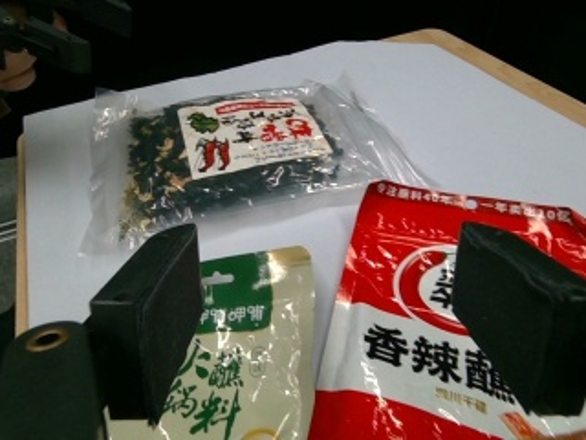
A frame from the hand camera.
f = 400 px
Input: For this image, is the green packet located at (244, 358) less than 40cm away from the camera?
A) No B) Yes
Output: B) Yes
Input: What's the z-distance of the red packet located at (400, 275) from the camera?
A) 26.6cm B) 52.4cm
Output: A) 26.6cm
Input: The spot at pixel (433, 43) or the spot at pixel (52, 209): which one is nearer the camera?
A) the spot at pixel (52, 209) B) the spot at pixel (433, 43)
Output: A) the spot at pixel (52, 209)
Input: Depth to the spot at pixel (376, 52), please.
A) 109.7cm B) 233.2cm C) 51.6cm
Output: C) 51.6cm
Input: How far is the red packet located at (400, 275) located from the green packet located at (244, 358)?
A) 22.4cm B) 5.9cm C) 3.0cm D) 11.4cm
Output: D) 11.4cm
